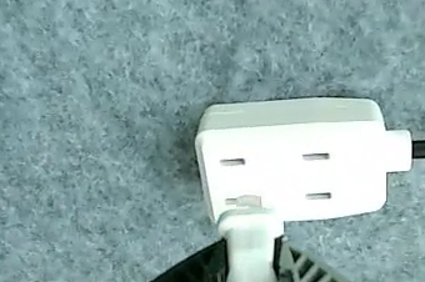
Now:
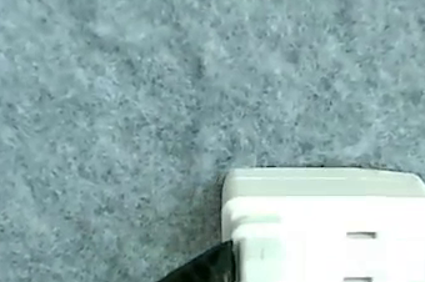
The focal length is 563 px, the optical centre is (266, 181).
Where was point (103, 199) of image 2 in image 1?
[148, 103]
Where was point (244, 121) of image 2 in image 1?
[276, 47]
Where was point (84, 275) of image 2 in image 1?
[125, 169]
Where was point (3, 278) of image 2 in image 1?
[57, 163]
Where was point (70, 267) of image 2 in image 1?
[114, 161]
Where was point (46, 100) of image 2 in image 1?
[110, 9]
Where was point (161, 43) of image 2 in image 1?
out of view
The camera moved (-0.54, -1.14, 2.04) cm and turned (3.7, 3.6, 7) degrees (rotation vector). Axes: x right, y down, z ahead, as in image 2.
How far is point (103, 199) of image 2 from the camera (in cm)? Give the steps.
Same point in image 1: (148, 103)
Lens distortion: small
Without the rotation = (148, 103) rotated by (-3.7, -3.6, -7) degrees = (105, 156)
Parallax in y = 156 - 199 = -43 px
Pixels from centre = 156 - 181 = -25 px
Depth = (focal length * move down - pixels from centre * move ahead) / parallax = (563 * (-1.14) - (-25) * 2.04) / (-43) = (-641.82 - (-51)) / (-43) = -590.82 / (-43) = 13.7 cm
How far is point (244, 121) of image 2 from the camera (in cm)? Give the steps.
Same point in image 1: (276, 47)
Lens distortion: small
Without the rotation = (276, 47) rotated by (-3.7, -3.6, -7) degrees = (227, 87)
Parallax in y = 87 - 121 = -34 px
Pixels from centre = 87 - 181 = -94 px
Depth = (focal length * move down - pixels from centre * move ahead) / parallax = (563 * (-1.14) - (-94) * 2.04) / (-34) = (-641.82 - (-191.76)) / (-34) = -450.06 / (-34) = 13.2 cm
